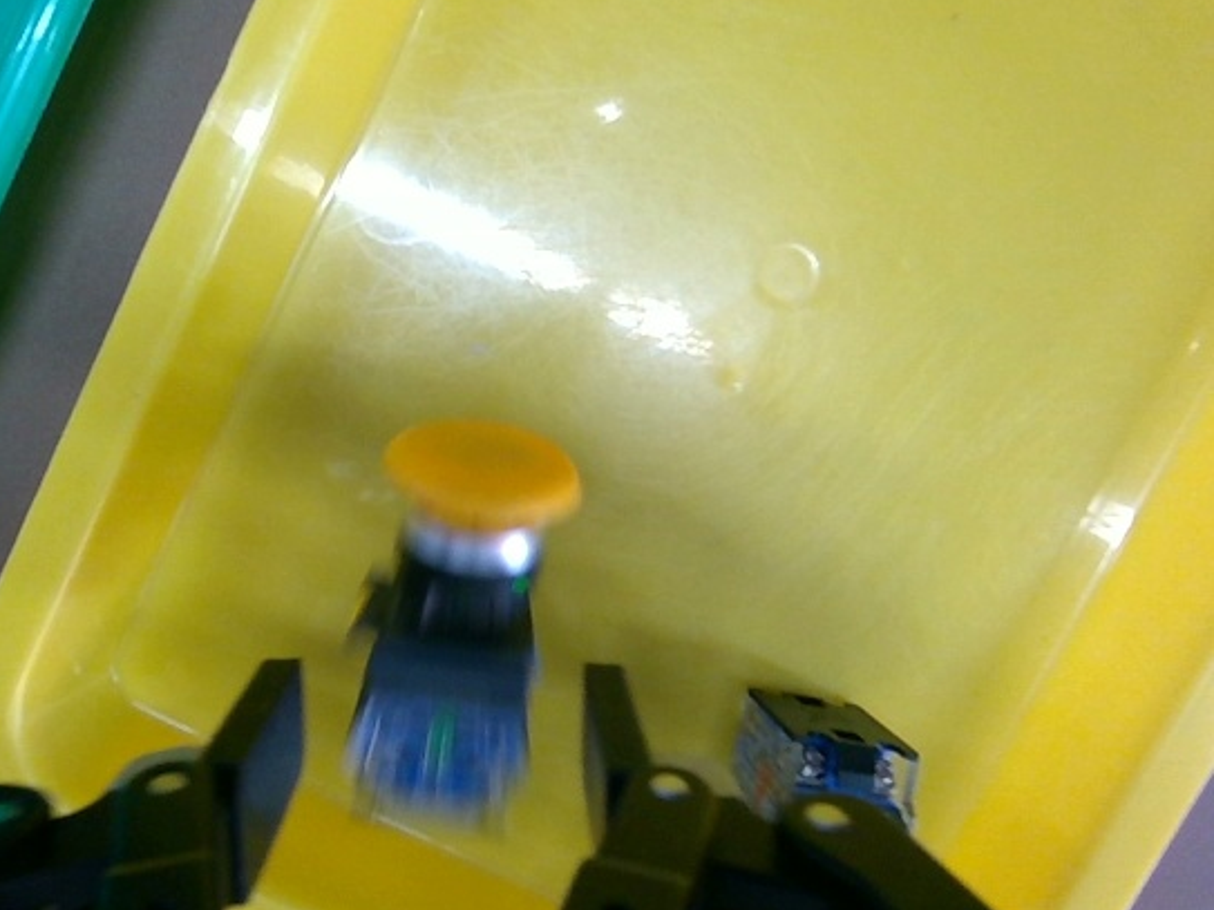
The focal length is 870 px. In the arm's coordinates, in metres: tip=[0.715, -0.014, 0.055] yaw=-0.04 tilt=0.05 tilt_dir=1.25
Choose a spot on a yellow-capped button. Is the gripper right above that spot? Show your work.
Yellow-capped button: pixel (454, 629)
Where the gripper would land: (448, 698)
Offset right in the image ≈ 0.001 m
Offset up in the image ≈ 0.014 m
Image right, in the arm's axes = (cos(yaw), sin(yaw)) = (cos(-0.04), sin(-0.04)) = (0.999, -0.040)
Image up, in the arm's axes = (-sin(yaw), cos(yaw)) = (0.040, 0.999)
Move = offset right × image right + offset up × image up = 0.001 × (0.999, -0.040) + 0.014 × (0.040, 0.999) = (0.002, 0.014) m
Target = tip + move = (0.715, -0.014) + (0.002, 0.014) = (0.717, 0.000) m
Length of the move = √(0.002² + 0.014²) = 0.014 m
Lined up (within 0.02 m)? 0.014 < 0.02, so yes
